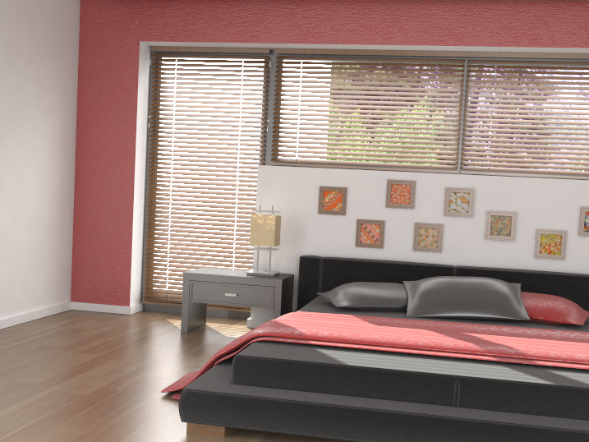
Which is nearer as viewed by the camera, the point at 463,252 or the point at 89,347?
the point at 89,347

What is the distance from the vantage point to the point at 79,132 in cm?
575

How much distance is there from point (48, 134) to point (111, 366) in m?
2.13

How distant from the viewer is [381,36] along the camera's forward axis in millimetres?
5258

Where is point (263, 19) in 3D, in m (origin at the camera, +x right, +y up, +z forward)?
(-0.23, 1.48, 5.43)

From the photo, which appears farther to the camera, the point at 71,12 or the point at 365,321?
the point at 71,12

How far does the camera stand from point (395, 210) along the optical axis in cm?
516

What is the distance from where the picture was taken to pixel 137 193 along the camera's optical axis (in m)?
5.73

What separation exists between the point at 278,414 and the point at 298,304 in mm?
2305

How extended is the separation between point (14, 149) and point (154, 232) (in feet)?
4.26

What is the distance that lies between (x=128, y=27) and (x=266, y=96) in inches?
46.1

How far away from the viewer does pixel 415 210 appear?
5136 mm

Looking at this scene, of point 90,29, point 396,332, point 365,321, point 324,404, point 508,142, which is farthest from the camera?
point 90,29

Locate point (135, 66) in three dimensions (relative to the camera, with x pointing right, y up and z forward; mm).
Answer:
(-1210, 1181, 5639)

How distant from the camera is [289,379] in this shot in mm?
2980

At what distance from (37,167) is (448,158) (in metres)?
2.96

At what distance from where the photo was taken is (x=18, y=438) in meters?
2.79

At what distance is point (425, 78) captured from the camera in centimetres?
539

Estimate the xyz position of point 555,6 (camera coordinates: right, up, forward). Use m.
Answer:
(1.79, 1.47, 5.01)

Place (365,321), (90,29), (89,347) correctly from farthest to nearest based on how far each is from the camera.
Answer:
(90,29), (89,347), (365,321)

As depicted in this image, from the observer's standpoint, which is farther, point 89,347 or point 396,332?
point 89,347

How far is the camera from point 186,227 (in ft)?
18.9

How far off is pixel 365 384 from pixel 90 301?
3416 millimetres
